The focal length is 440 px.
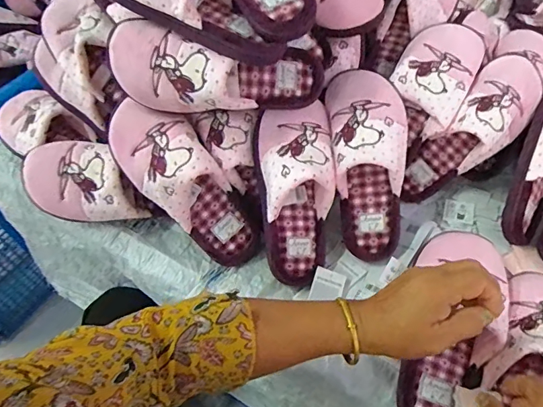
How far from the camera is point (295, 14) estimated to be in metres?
0.46

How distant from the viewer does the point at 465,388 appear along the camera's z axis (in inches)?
18.10

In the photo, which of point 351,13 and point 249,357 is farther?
point 351,13

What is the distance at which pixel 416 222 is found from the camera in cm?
61.2

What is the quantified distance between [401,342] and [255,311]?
0.434ft

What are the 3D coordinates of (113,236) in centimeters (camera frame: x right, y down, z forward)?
(-21.0, 4.4, 60.2)

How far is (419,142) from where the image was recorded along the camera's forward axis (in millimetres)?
601

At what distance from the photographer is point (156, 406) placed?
364 mm

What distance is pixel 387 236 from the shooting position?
0.56m

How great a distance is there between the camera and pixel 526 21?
101.6 cm

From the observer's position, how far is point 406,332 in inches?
15.13

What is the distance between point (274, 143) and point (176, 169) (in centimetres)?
12.0

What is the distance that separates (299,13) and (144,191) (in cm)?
27.0

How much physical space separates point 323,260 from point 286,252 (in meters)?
0.05

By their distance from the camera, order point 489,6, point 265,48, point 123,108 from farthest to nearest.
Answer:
point 489,6 > point 123,108 > point 265,48

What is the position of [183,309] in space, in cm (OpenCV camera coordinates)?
(-7.7, 9.4, 39.8)

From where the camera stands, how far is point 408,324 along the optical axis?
0.39 metres

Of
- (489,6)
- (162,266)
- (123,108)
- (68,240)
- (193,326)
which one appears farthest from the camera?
(489,6)

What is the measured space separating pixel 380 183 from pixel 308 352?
253mm

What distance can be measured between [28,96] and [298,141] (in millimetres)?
435

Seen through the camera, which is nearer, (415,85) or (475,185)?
(415,85)

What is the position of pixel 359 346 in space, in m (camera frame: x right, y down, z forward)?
(0.079, 0.129, 0.397)

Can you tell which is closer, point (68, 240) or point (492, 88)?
point (492, 88)
